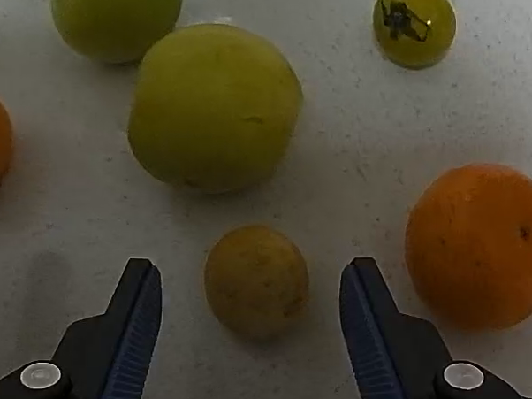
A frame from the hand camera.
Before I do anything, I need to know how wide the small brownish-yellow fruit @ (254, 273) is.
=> 2.8 centimeters
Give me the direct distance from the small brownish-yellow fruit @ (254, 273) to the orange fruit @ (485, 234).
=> 5.6 centimeters
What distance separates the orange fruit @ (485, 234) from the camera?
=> 11.5 centimeters
